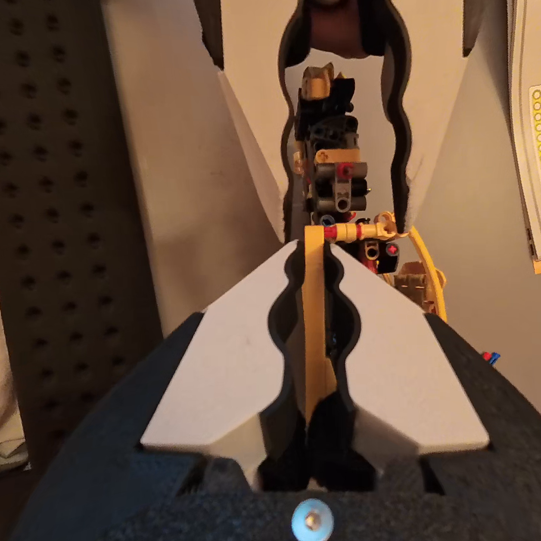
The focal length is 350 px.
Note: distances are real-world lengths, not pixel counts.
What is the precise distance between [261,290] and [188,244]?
0.593 ft

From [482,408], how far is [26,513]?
0.081 metres

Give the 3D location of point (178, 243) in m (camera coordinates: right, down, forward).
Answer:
(-0.066, -0.020, 0.275)

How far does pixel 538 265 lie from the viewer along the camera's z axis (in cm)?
24.9

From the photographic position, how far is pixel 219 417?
69 mm

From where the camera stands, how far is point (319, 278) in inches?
5.53

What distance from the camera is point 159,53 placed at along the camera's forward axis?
27.9cm

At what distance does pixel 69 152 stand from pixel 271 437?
26.0 cm

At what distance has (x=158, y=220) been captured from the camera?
277mm

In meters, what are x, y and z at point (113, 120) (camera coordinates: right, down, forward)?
(-0.109, -0.106, 0.271)

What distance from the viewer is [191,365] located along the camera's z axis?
82 millimetres

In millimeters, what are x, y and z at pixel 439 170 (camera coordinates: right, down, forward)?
(134, -79, 259)

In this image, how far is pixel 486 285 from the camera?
25.3cm

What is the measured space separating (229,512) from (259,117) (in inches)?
4.51

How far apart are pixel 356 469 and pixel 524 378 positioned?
0.695ft

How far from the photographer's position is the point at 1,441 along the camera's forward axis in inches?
12.91

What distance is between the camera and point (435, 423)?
6.2 centimetres
